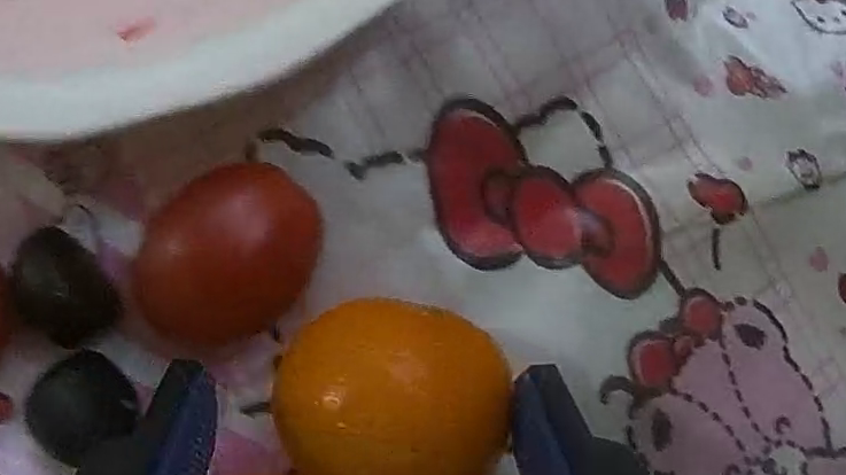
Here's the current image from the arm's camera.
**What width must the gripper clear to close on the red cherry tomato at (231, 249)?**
Just about 38mm.

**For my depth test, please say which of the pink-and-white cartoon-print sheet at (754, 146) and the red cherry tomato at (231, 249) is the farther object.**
I'd go with the pink-and-white cartoon-print sheet.

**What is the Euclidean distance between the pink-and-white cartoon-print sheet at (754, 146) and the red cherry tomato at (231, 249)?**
Somewhere around 118mm.

